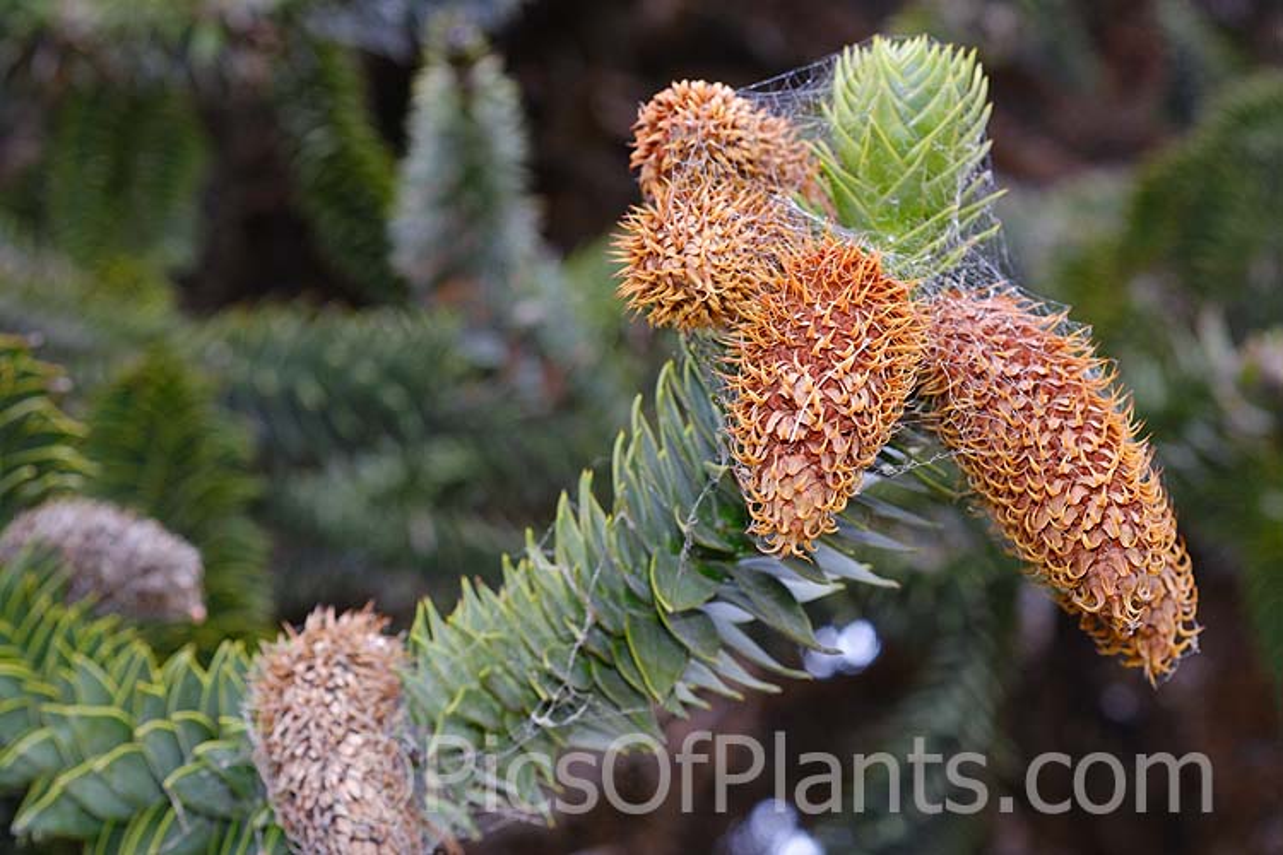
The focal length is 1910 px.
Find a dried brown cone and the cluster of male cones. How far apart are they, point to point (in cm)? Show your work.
Dried brown cone: at (1063, 471), depth ≈ 50.1 cm
Cluster of male cones: at (880, 359), depth ≈ 49.4 cm
Difference in the image plane ≈ 5.7 cm
Depth difference = 50.1 − 49.4 = 0.7 cm
Straight-line distance = √(difference in the image plane² + depth difference²) = √(5.7² + 0.7²) = 5.7 cm
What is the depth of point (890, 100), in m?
0.55
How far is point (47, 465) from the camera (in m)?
0.70
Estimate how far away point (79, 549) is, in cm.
66.9
